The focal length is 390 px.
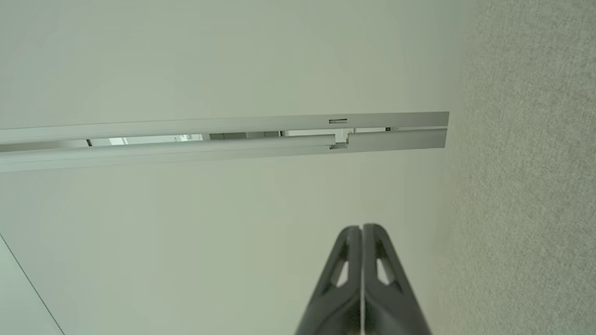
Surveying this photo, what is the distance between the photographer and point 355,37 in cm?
69.0

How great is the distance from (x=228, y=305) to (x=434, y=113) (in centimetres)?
67.4

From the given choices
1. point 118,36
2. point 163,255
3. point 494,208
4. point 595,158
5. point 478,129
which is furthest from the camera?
point 163,255

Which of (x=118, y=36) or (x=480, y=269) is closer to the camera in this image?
(x=480, y=269)

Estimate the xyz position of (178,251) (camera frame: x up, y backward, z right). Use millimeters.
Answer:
(-193, -904, -270)

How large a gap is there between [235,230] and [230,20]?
0.430m

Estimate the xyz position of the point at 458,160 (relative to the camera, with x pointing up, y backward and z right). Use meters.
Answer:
(0.008, -0.392, 0.170)

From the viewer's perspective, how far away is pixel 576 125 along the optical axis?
0.633 feet

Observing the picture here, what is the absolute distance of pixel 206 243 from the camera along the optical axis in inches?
35.20

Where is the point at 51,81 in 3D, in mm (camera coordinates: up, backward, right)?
(154, -768, -445)

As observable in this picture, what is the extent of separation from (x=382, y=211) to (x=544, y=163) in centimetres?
62.2

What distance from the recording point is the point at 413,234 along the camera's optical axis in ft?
2.798

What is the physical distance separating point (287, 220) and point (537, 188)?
66.4 centimetres

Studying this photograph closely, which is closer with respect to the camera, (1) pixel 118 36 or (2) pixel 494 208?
(2) pixel 494 208

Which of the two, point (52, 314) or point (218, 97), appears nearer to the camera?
point (218, 97)

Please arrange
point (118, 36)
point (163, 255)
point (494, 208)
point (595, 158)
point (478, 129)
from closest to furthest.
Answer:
point (595, 158)
point (494, 208)
point (478, 129)
point (118, 36)
point (163, 255)

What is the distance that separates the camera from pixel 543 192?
0.225 metres

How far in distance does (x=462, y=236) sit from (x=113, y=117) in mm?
671

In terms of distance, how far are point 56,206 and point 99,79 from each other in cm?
28.7

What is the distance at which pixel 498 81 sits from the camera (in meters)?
0.295

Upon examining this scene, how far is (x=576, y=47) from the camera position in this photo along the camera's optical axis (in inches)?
7.73

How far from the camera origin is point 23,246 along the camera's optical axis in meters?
0.908

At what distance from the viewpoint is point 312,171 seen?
2.647 ft
